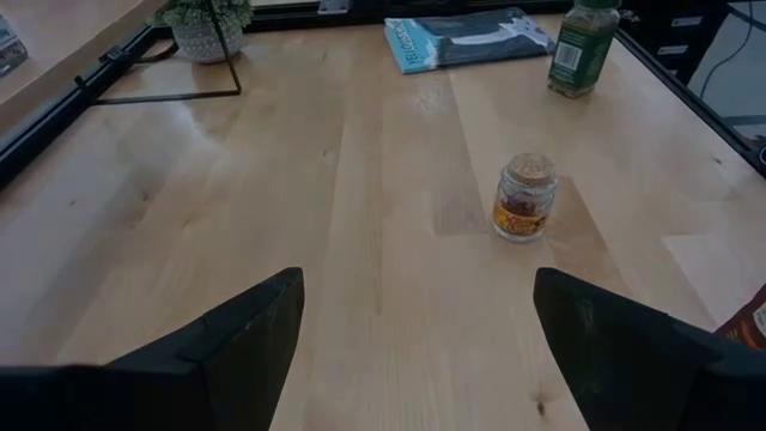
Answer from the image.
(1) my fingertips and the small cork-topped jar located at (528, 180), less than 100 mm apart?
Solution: No
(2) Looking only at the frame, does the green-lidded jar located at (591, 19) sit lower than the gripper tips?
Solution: No
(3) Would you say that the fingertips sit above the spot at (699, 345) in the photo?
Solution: Yes
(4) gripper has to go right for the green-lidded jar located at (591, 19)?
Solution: Yes
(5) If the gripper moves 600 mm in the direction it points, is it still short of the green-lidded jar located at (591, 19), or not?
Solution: No
